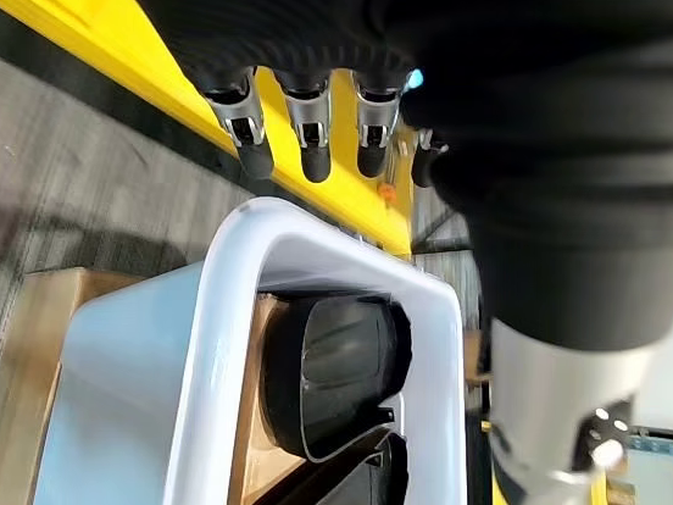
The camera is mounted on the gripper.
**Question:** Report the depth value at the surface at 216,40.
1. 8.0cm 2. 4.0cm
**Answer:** 1. 8.0cm

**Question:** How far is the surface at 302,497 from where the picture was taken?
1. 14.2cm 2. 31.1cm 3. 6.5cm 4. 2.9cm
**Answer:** 2. 31.1cm

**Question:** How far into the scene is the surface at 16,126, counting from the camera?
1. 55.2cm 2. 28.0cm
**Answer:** 1. 55.2cm

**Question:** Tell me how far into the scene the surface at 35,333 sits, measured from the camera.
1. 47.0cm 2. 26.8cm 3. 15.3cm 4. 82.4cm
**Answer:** 1. 47.0cm

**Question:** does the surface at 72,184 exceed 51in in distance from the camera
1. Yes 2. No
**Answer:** 2. No

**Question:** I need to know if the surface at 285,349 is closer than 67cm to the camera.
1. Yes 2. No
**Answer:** 1. Yes

